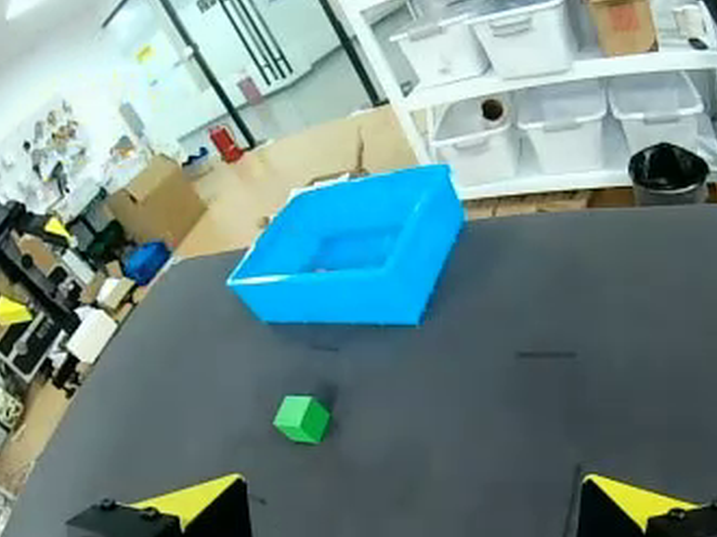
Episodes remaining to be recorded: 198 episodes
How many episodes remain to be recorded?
198 episodes

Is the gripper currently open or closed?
The gripper is open.

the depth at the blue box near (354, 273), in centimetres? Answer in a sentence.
The camera sees the blue box near (354, 273) at a depth of 39.3 cm.

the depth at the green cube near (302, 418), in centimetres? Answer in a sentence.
Relative to the camera, the green cube near (302, 418) sits at a depth of 35.3 cm.

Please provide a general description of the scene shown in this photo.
A dark table holds a blue open-topped plastic container and a small green cube, with the yellow and black gripper fingers visible at the lower edge. Behind the table, white shelves hold translucent storage bins, and a black-lined waste bin stands nearby. Cardboard boxes and assorted equipment are visible on the left side of the room.

